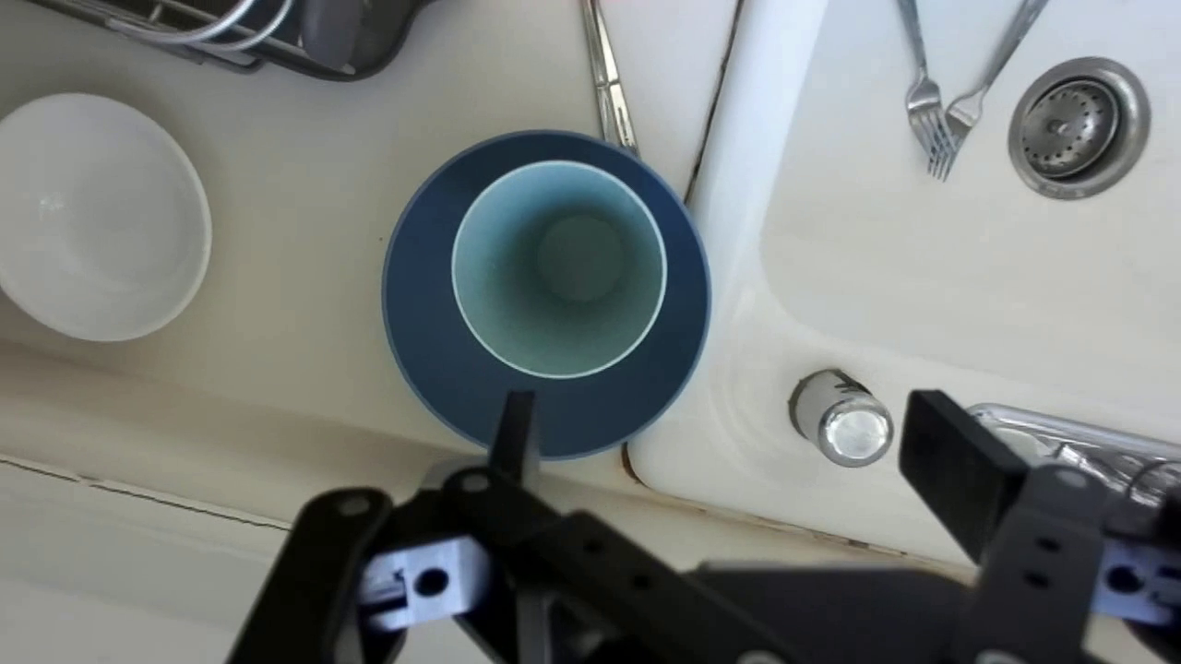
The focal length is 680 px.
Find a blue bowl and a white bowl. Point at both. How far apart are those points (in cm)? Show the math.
Blue bowl: pixel (420, 305), depth ~ 37.7 cm
White bowl: pixel (102, 218), depth ~ 40.2 cm
Gap in the image plane ~ 20.2 cm
Depth gap = 40.2 - 37.7 = 2.5 cm
Distance = sqrt(gap in the image plane**2 + depth gap**2) = sqrt(20.2**2 + 2.5**2) = 20.4 cm
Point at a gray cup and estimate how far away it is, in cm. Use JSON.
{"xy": [562, 318], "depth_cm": 38.6}
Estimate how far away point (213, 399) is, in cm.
42.2
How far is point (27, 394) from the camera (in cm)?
36.8
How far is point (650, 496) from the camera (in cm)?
43.2
